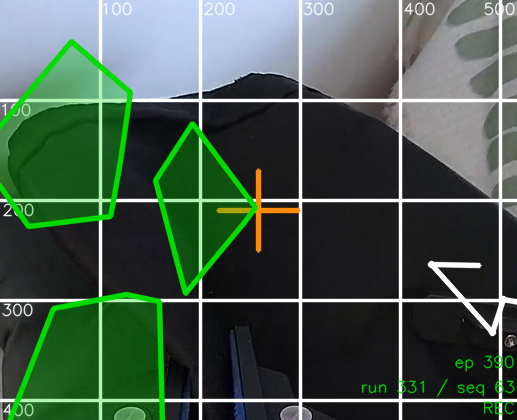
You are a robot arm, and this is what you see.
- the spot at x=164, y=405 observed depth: 8 cm.
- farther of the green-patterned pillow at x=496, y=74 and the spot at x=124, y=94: The green-patterned pillow at x=496, y=74.
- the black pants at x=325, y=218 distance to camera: 16 cm.
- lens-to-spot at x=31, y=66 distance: 19 cm.
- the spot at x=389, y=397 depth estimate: 12 cm.
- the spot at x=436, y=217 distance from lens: 16 cm.
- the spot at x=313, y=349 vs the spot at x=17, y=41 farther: The spot at x=17, y=41.
